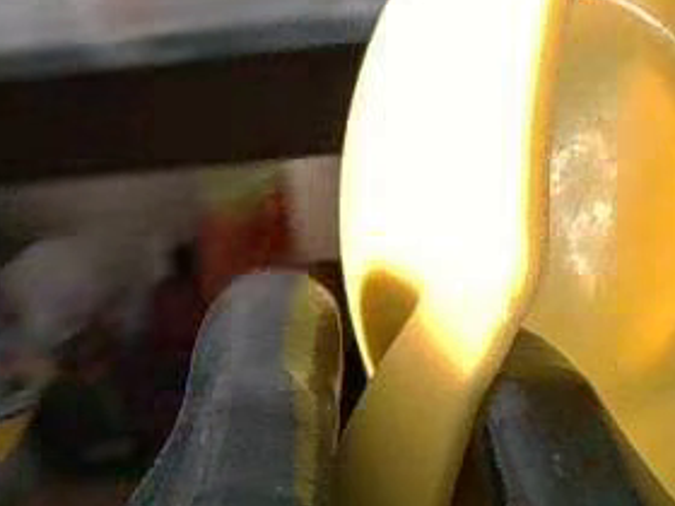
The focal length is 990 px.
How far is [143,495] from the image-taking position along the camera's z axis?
0.222 ft

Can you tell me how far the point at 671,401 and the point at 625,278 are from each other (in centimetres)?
2.2

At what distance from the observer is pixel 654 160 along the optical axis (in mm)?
167

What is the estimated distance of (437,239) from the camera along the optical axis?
0.084 meters

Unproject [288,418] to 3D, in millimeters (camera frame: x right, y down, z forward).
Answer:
(-4, 12, 69)

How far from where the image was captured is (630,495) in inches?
2.61

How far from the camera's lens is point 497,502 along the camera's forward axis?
0.067 metres

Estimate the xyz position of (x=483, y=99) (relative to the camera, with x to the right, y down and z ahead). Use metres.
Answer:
(0.012, -0.012, 0.080)

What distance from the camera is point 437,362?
78mm

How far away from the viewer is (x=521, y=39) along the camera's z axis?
2.99 inches

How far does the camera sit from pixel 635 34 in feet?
0.534

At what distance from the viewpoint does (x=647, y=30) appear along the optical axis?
163 mm

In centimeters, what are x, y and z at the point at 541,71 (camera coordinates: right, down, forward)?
(1.5, -1.4, 7.5)
